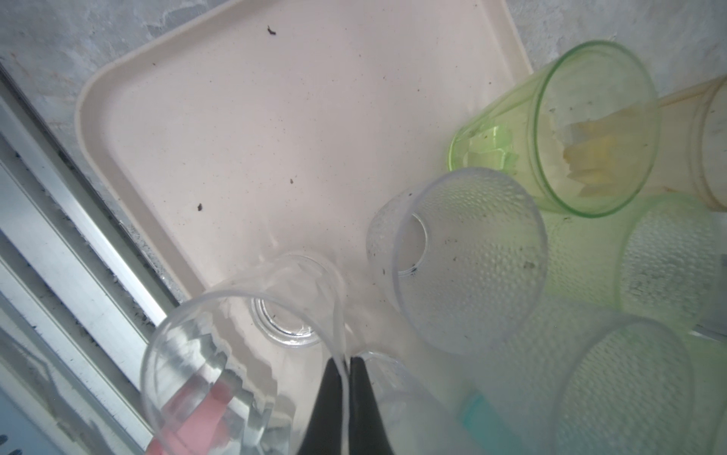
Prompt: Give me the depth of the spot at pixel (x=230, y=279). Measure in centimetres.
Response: Around 15.7 centimetres

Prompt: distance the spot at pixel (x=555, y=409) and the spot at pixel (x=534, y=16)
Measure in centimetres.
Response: Around 24.7 centimetres

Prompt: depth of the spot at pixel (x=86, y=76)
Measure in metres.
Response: Around 0.141 metres

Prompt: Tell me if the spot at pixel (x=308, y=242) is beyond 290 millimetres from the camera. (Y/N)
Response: N

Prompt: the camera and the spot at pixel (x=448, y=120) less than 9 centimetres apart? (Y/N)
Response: N

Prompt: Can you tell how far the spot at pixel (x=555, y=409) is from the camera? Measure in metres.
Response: Around 0.097 metres

